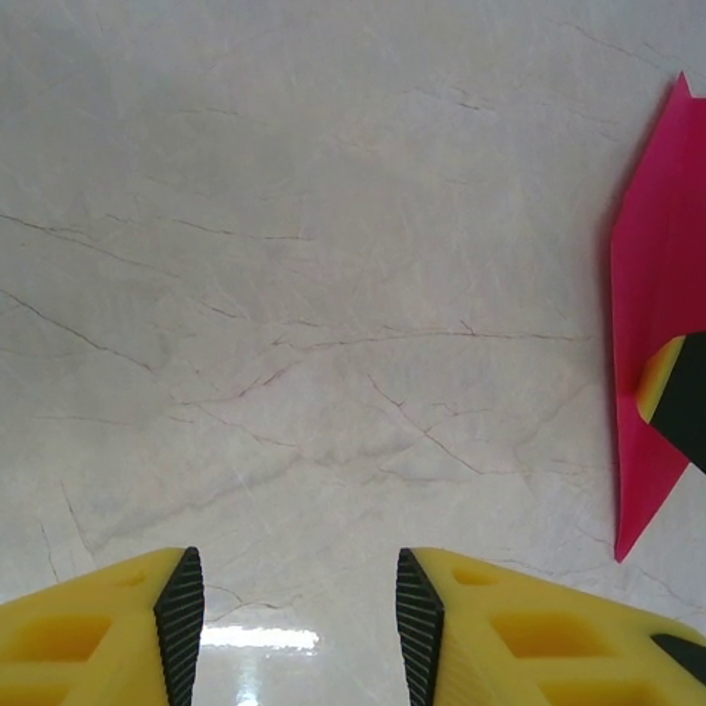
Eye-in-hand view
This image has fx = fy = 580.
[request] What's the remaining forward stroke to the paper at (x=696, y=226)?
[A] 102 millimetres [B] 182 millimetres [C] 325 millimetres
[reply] B
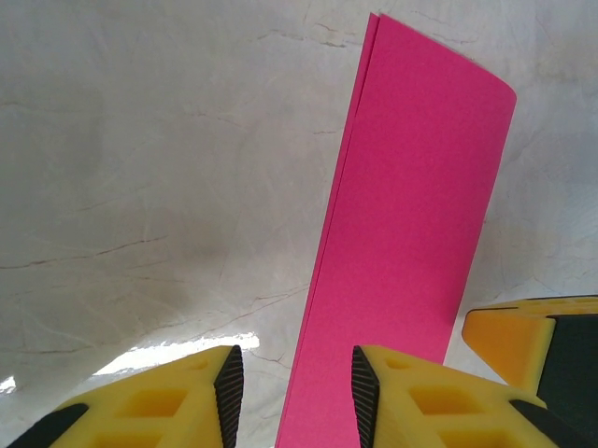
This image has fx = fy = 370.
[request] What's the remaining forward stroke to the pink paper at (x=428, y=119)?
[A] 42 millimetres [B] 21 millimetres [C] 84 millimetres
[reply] C
